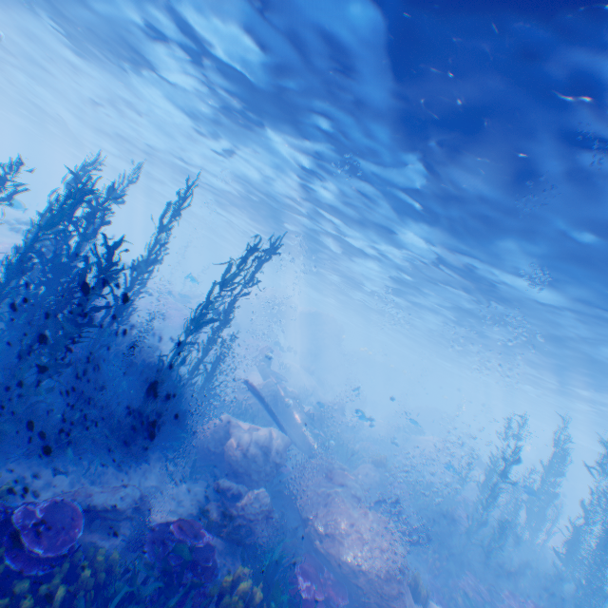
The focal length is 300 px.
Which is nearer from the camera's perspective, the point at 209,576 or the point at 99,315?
the point at 209,576

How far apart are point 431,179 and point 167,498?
1360cm

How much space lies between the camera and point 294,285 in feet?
187

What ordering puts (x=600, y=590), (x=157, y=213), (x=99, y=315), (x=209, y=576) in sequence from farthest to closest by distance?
(x=157, y=213), (x=99, y=315), (x=600, y=590), (x=209, y=576)

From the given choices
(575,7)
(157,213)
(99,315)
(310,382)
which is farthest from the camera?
(157,213)

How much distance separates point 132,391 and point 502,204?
48.4 feet

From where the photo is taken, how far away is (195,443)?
11.8 meters

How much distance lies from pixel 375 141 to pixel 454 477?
26.6 metres

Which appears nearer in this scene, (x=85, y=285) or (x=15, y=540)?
(x=15, y=540)

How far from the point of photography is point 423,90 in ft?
25.8

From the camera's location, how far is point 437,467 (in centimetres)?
2545

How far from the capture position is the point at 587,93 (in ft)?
20.0

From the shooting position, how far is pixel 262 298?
3884 centimetres

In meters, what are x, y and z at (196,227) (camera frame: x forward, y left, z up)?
(53.00, 18.80, 13.33)

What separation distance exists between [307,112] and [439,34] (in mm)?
5326

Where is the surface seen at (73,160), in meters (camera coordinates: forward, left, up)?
(54.19, 41.06, 25.65)

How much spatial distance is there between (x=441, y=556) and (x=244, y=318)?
2704 centimetres

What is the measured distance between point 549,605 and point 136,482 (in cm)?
1798

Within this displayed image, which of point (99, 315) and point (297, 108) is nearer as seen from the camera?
point (297, 108)

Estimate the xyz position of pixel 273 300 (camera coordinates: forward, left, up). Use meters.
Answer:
(37.97, 3.86, 0.42)

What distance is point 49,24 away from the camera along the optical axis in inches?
571

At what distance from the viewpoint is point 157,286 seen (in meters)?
39.2

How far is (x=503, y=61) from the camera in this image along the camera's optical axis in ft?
20.7
